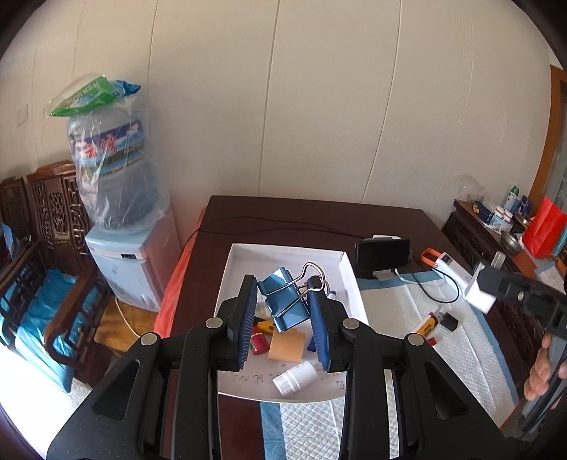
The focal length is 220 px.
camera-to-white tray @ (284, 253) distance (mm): 468
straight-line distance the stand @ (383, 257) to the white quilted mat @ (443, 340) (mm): 246
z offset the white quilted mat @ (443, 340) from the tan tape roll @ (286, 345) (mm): 44
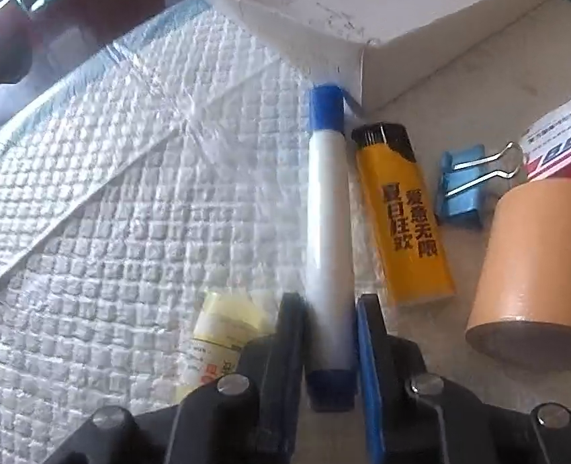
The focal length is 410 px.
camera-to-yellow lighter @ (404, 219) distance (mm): 137
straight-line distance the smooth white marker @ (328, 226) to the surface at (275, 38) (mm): 91
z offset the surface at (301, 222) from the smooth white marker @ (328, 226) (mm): 26
